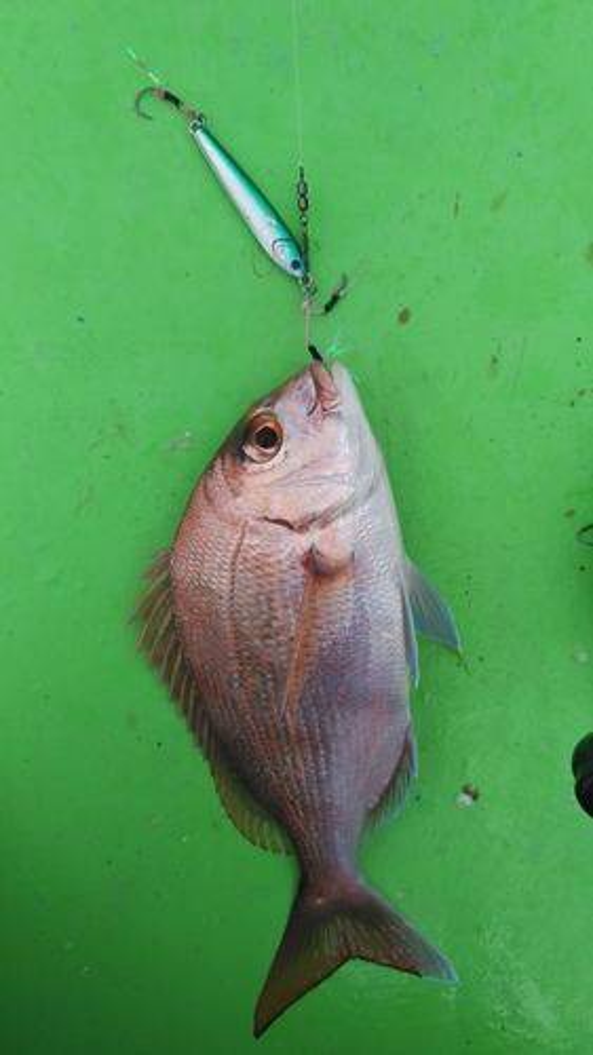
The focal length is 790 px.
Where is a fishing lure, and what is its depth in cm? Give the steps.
Position in the image: (256, 205)
Edges: (161, 87), (334, 307)
Span in pixels = √((334 - 161)² + (307 - 87)²) = 280 px
Actual span ≈ 10.6 cm
Depth = focal length · actual span / span in pixels = 790 · 10.6 / 280 = 29.9 cm
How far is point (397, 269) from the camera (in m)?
0.308
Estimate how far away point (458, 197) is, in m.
0.307
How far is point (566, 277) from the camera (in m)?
0.308
